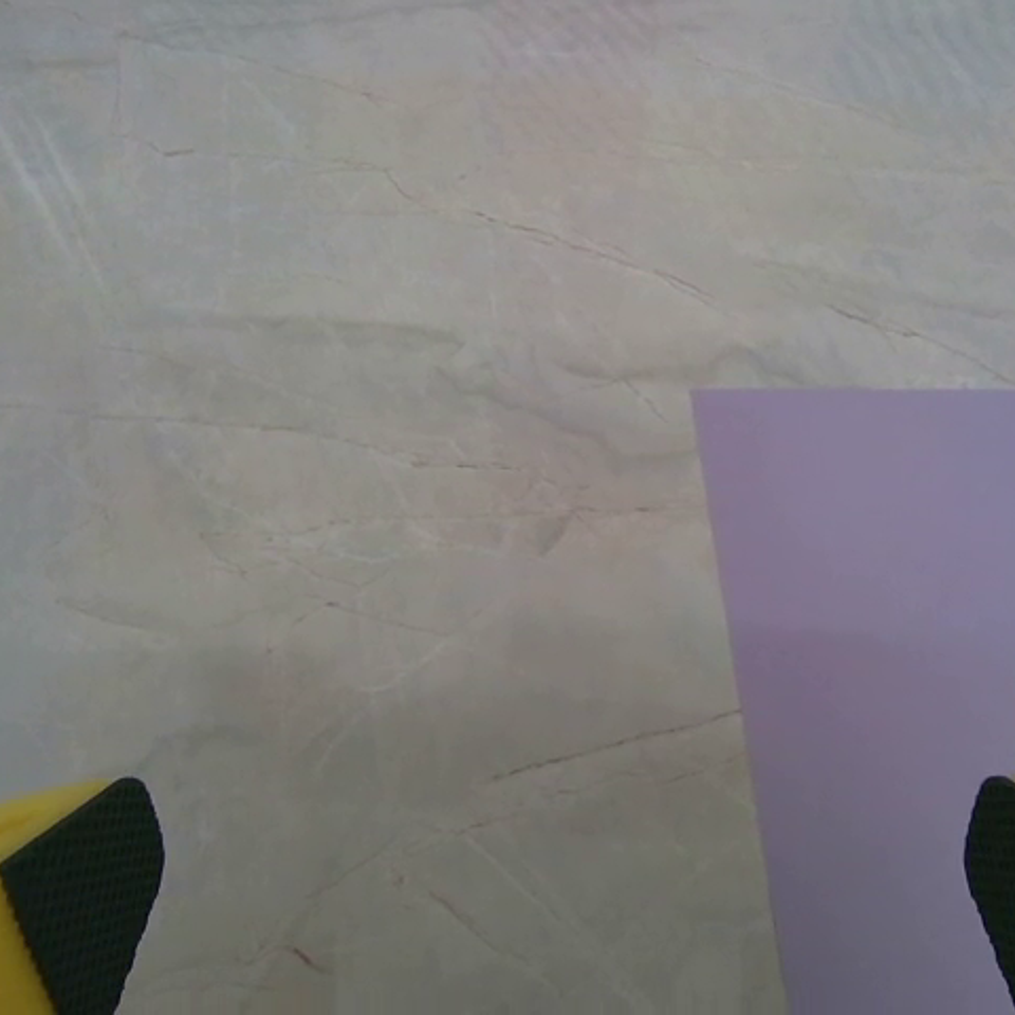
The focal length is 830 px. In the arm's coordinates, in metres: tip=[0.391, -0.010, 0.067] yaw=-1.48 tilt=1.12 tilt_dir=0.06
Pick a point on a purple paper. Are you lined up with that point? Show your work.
Purple paper: pixel (984, 582)
Going straight down, the gripper lands at: (543, 923)
Error right in the image ≈ 0.091 m
Error up in the image ≈ 0.064 m
Image right, in the arm's axes = (cos(yaw), sin(yaw)) = (cos(-1.48), sin(-1.48)) = (0.091, -0.996)
Image up, in the arm's axes = (-sin(yaw), cos(yaw)) = (0.996, 0.091)
Move = error right * image right + error up * image up = 0.091 * (0.091, -0.996) + 0.064 * (0.996, 0.091) = (0.072, -0.085) m
Goal = tip + move = (0.391, -0.010) + (0.072, -0.085) = (0.463, -0.095) m
Length of the move = sqrt(0.072^2 + (-0.085)^2) = 0.111 m
Lined up (within 0.02 m)? 0.111 >= 0.02, so no
